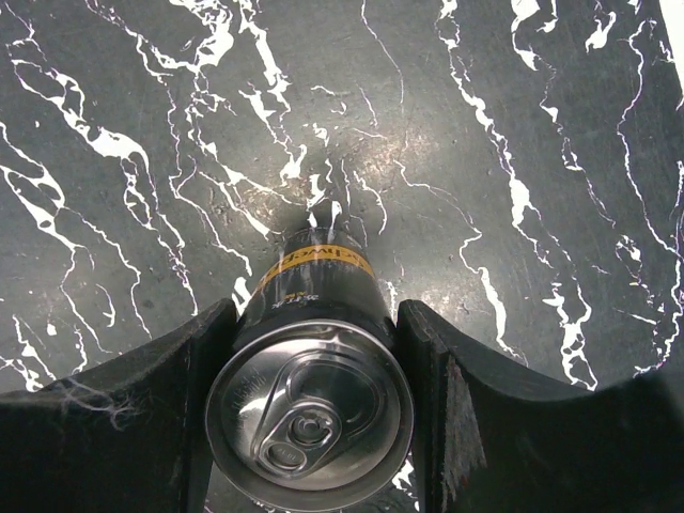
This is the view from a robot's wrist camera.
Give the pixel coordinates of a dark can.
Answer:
[310, 405]
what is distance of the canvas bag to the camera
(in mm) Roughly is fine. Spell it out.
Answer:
No canvas bag in this image.
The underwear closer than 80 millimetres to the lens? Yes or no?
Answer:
Not in frame.
